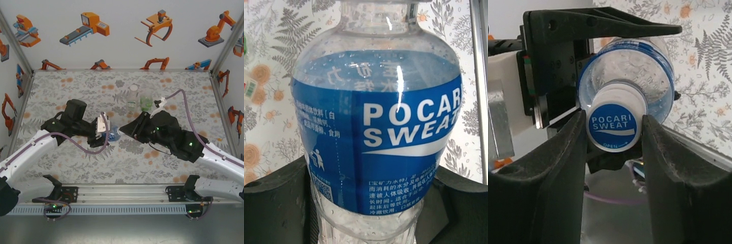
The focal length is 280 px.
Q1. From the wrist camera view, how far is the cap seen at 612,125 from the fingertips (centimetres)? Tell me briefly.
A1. Around 1.2 cm, I'd say.

